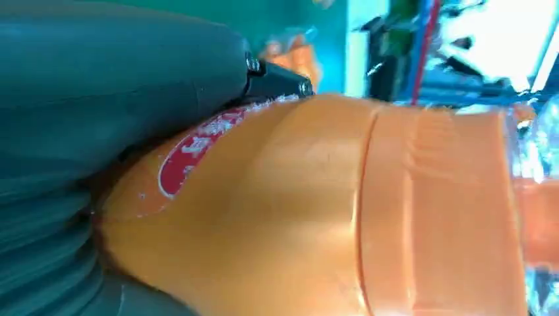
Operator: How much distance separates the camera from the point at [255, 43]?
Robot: Around 43.4 cm.
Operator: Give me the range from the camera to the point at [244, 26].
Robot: 40.6 cm.
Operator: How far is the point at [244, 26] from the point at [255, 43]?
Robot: Straight line: 3.3 cm.
